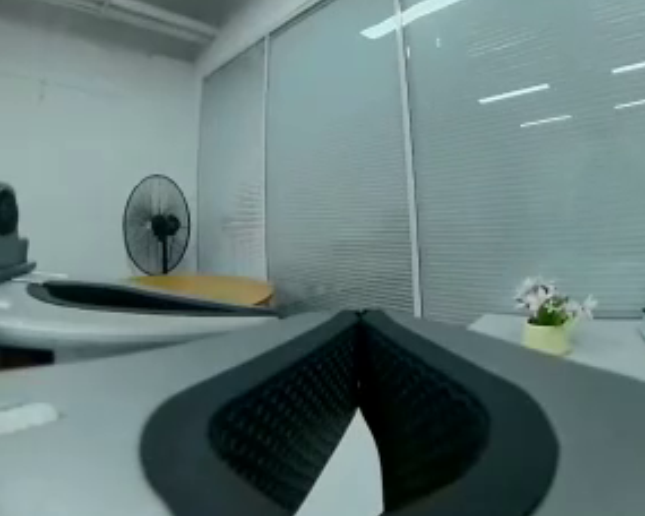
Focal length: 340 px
3 m — is the spot at pixel <379, 118> closer than that to the camera?
Yes
3 m — is the spot at pixel <383, 21> closer than that to the camera?
Yes
2 m — is the spot at pixel <112, 159> closer than that to the camera?
No
0.6 m — is the spot at pixel <367, 37> closer than that to the camera?
No
